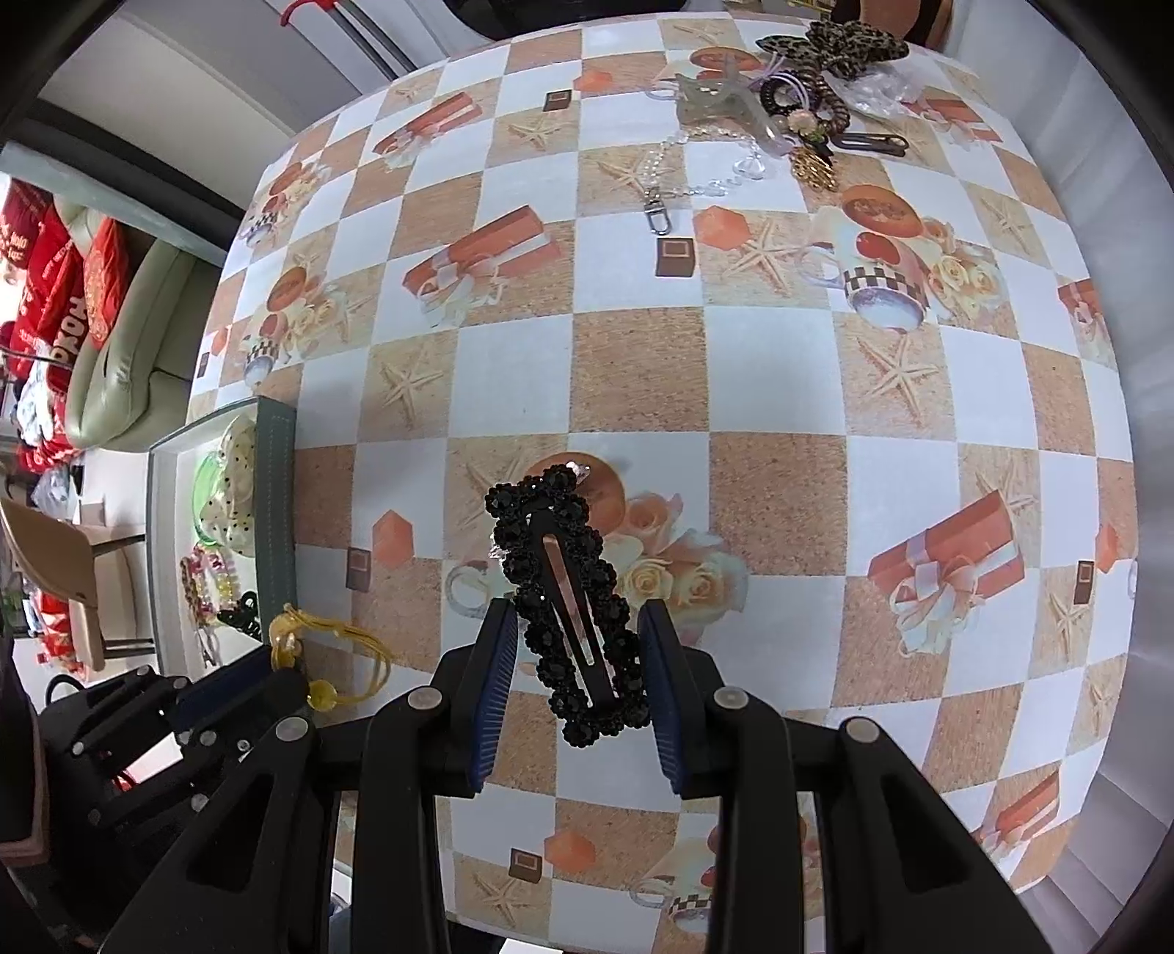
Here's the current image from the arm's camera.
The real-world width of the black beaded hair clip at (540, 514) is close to 0.025 m.
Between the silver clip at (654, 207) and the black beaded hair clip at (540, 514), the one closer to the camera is the black beaded hair clip.
